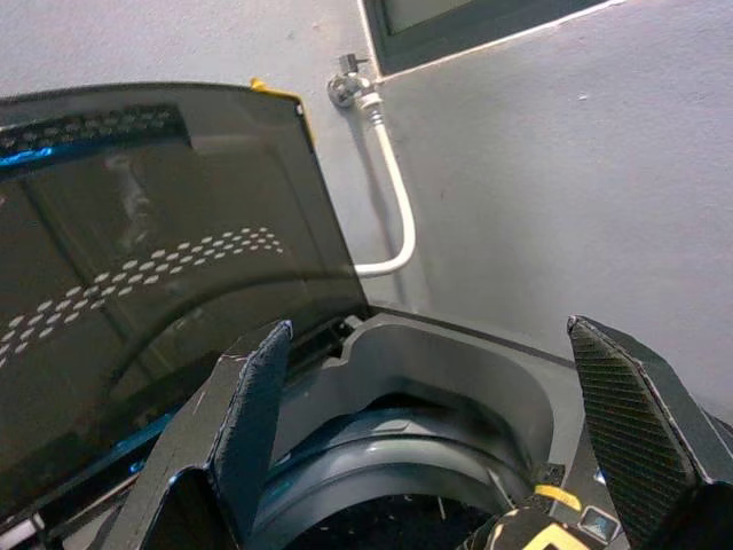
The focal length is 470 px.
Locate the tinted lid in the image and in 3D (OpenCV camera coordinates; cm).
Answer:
(148, 251), at (-19.7, -1.9, 41.5)

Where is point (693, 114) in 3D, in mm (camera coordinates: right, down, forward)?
(380, -187, 546)

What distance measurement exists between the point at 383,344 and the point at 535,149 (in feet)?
1.27

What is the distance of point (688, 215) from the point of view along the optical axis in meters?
0.58

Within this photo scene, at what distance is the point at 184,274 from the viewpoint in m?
0.44

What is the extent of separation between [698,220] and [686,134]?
0.352ft

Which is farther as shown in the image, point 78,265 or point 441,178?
point 441,178

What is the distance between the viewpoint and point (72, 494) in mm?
366

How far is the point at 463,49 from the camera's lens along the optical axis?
721 millimetres

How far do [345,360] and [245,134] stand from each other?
0.847 feet

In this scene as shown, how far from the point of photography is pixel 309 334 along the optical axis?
513mm

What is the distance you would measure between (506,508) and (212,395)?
454 millimetres

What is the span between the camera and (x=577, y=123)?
63.4 centimetres

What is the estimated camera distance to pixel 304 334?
51.3 cm

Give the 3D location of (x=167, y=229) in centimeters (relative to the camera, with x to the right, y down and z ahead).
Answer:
(-18.4, -4.0, 42.6)

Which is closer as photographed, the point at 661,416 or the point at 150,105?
the point at 661,416

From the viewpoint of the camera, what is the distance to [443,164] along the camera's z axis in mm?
808
